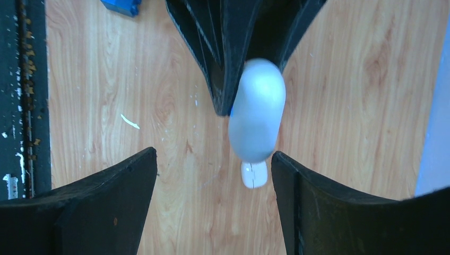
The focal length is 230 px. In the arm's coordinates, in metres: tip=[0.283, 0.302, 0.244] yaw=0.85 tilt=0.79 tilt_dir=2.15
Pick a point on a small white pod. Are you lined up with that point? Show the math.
Small white pod: pixel (258, 104)
Going straight down, the gripper lands at: (183, 120)
Error right in the image: about 0.019 m
Error up in the image: about 0.033 m
Image right, in the arm's axes = (cos(yaw), sin(yaw)) = (cos(0.85), sin(0.85)) = (0.660, 0.751)
Image up, in the arm's axes = (-sin(yaw), cos(yaw)) = (-0.751, 0.660)
Move = error right * image right + error up * image up = 0.019 * (0.660, 0.751) + 0.033 * (-0.751, 0.660) = (-0.012, 0.036) m
New position = tip + move = (0.283, 0.302) + (-0.012, 0.036) = (0.271, 0.338) m
Distance to move = sqrt((-0.012)^2 + 0.036^2) = 0.038 m
Lined up (within 0.02 m)? 0.038 >= 0.02, so no
